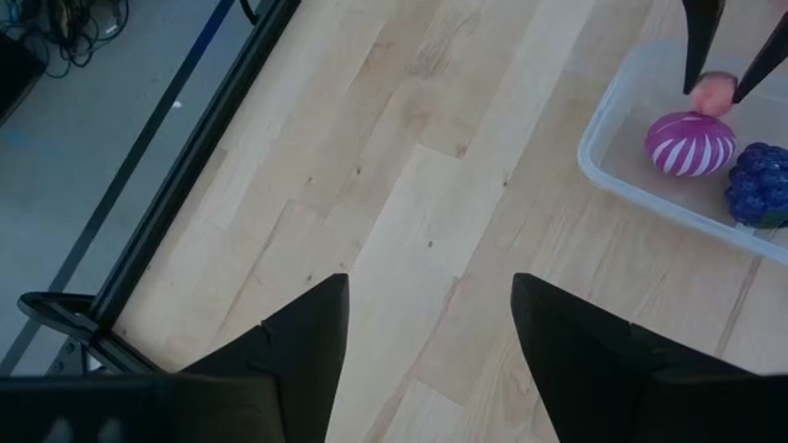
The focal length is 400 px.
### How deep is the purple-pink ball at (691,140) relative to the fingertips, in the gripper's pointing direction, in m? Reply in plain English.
Roughly 0.183 meters ahead of the tips.

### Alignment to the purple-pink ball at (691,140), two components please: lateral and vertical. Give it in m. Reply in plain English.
Correction is 0.195 meters to the right and 0.017 meters up.

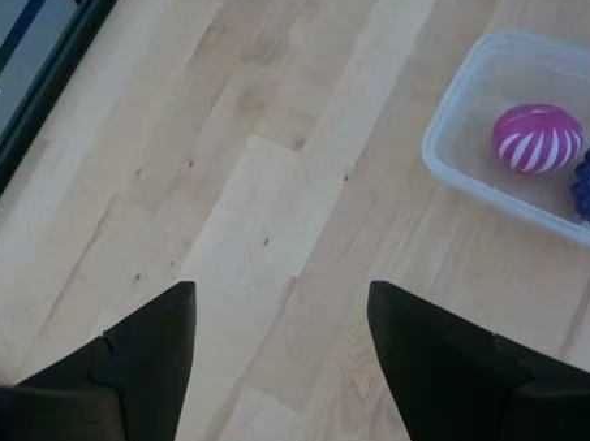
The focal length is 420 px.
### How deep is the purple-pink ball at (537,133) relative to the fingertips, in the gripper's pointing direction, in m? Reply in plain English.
Roughly 0.190 meters ahead of the tips.

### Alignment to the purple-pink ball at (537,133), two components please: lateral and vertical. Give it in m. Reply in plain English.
Correction is 0.184 meters to the right and 0.021 meters up.

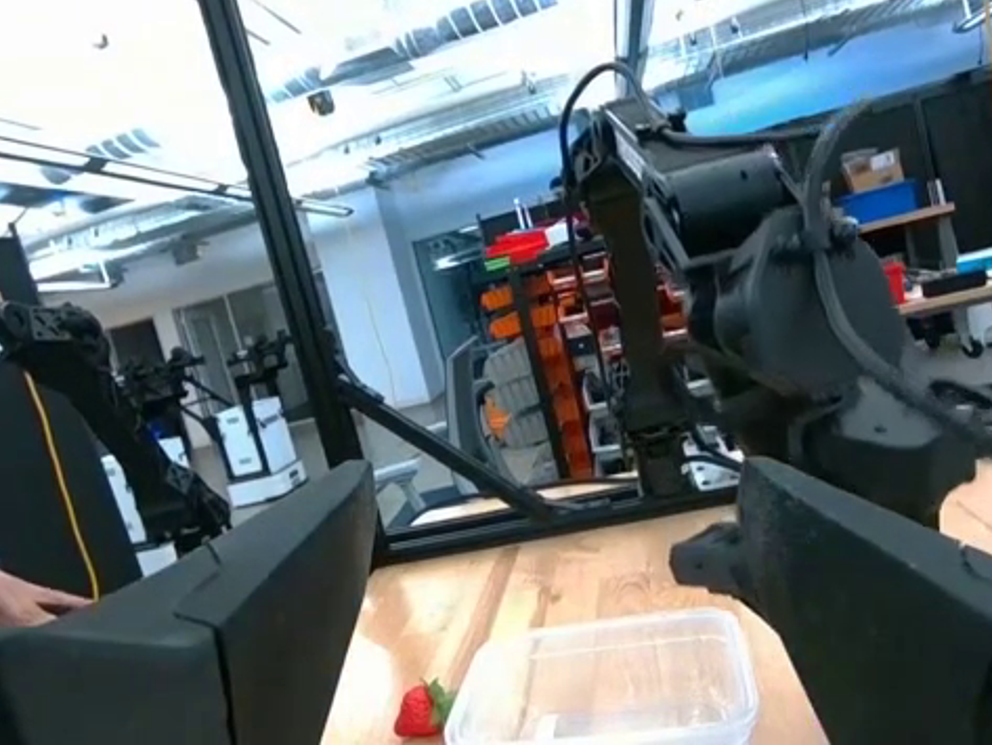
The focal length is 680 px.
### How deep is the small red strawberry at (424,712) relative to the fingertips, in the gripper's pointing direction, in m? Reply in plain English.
Roughly 0.257 meters ahead of the tips.

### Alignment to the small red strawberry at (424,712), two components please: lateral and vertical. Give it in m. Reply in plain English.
Correction is 0.055 meters to the left and 0.328 meters down.

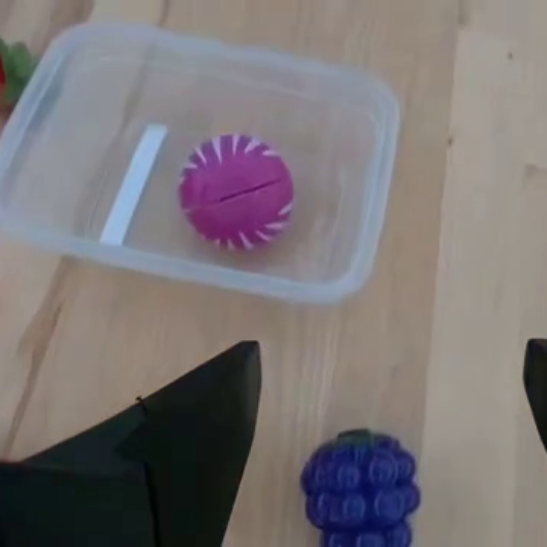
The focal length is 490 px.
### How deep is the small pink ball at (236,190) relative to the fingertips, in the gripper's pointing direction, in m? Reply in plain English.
Roughly 0.128 meters ahead of the tips.

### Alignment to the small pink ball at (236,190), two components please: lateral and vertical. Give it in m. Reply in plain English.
Correction is 0.060 meters to the left and 0.013 meters up.

